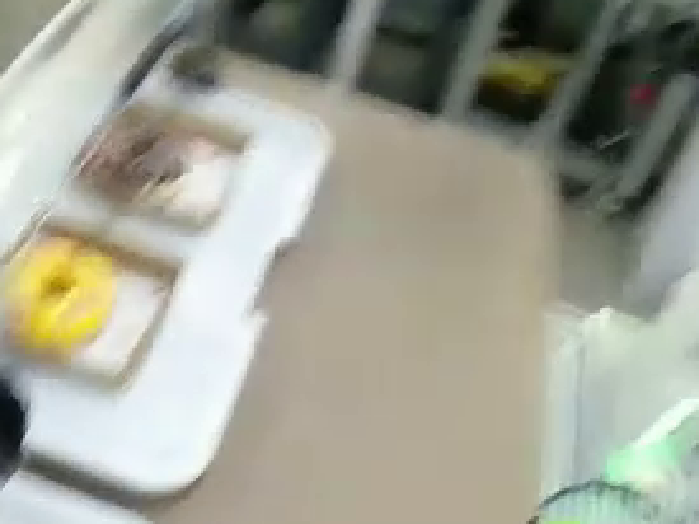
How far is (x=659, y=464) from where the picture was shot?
37.31 inches

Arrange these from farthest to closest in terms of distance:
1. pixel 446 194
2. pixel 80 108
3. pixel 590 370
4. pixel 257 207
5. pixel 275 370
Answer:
pixel 590 370, pixel 446 194, pixel 257 207, pixel 275 370, pixel 80 108

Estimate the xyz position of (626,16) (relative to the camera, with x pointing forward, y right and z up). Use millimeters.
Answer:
(2934, 945, 811)

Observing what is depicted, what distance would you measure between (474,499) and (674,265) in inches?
72.86

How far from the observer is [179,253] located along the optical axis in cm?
78.3

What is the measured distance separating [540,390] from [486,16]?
5.174 ft

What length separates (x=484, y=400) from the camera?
2.537 ft

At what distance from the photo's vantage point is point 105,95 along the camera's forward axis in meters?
0.613

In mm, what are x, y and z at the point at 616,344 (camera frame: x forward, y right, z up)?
(1069, 321, -95)

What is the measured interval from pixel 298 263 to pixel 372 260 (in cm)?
7.3

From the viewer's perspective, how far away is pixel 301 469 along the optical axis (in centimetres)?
67.4

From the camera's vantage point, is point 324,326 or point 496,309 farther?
point 496,309

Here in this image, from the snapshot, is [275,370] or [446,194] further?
[446,194]

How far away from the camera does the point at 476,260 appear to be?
0.896 m

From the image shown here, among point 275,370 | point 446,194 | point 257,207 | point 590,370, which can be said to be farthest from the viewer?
point 590,370

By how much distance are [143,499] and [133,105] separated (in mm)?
423

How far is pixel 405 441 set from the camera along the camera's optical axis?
721 millimetres

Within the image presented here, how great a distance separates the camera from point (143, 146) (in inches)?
32.30

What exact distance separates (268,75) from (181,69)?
146 millimetres

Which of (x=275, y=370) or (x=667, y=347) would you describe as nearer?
(x=275, y=370)

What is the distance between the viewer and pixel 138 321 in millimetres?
714

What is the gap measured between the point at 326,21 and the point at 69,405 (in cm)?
210.6

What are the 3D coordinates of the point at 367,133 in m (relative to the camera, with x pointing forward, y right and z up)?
(0.993, 0.021, 0.139)
